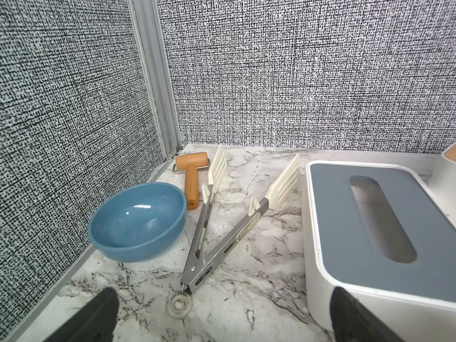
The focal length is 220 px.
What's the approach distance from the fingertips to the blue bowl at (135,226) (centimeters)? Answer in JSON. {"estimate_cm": 16.9}
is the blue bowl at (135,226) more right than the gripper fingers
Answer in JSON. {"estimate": false}
